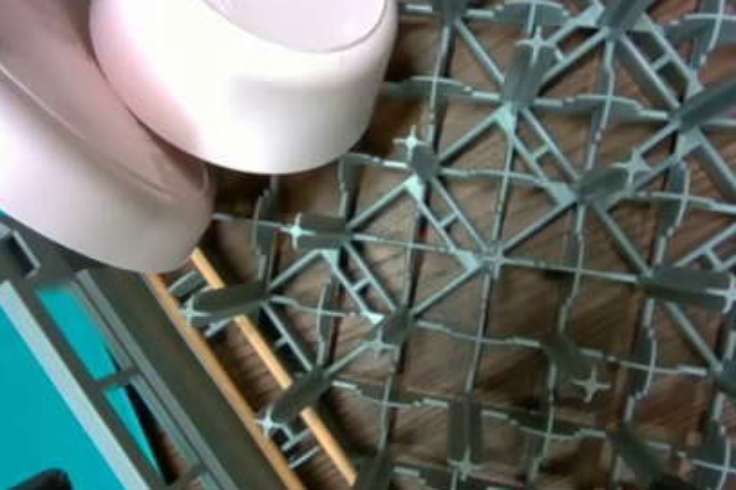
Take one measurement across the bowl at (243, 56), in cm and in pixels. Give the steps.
Real size ≈ 9.9 cm
Edge pixels: (105, 70), (384, 70)
Size in pixels = 384 − 105 = 279 px
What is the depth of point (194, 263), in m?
0.31
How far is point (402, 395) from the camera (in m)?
0.30
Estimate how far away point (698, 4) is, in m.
0.26
